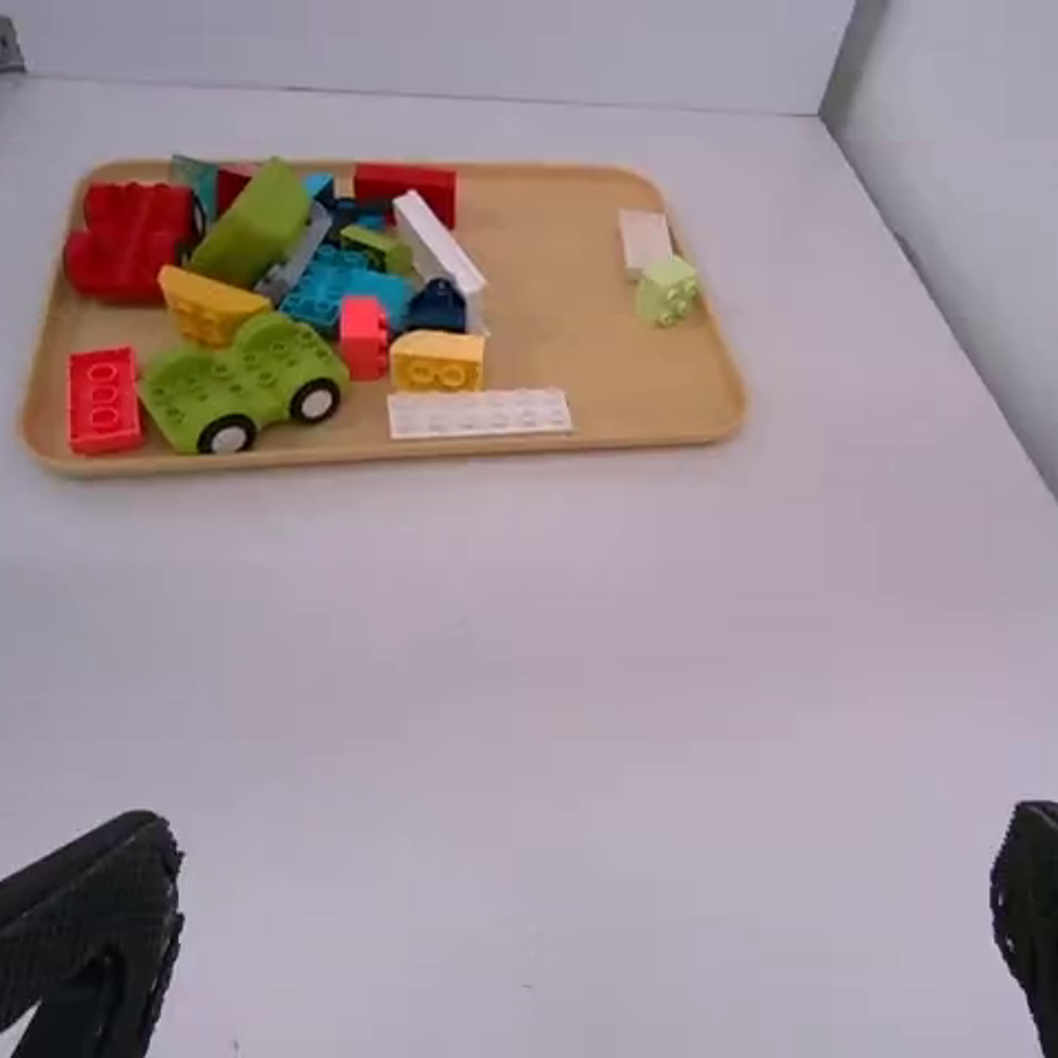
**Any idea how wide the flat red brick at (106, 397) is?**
around 33 mm

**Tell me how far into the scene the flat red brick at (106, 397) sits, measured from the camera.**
around 432 mm

